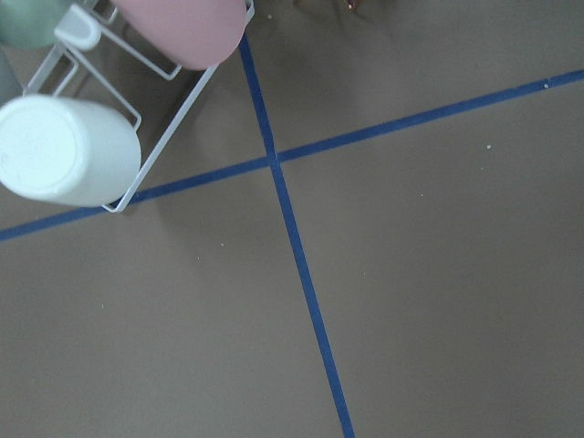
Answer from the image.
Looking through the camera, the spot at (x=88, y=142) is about 10 inches away.
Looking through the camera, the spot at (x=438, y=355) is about 16 inches away.
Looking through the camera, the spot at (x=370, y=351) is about 16 inches away.
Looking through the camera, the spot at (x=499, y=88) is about 16 inches away.
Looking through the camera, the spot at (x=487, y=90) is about 16 inches away.
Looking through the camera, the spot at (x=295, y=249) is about 16 inches away.
